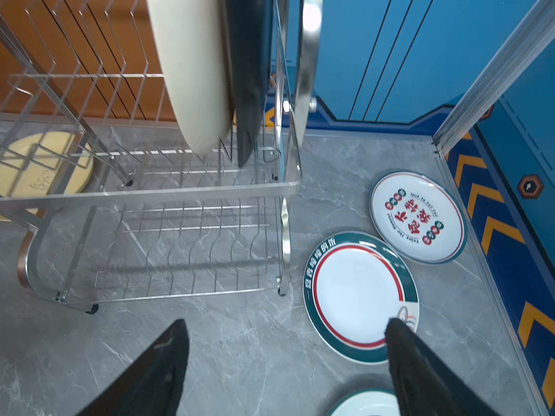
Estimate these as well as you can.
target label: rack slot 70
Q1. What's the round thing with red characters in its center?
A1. It's a white plate with a decorated center and a dark green rim.

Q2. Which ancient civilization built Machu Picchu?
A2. Machu Picchu was built by the Inca.

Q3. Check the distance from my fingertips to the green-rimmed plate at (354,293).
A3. around 15.0 inches

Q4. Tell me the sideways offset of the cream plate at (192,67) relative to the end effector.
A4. 1.8 inches to the left

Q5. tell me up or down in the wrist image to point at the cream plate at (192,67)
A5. up

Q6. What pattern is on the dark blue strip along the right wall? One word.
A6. Chevrons

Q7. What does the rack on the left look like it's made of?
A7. Shiny metal wire

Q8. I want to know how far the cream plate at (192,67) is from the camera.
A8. around 4.9 inches

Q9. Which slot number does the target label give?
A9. The label gives slot 70.

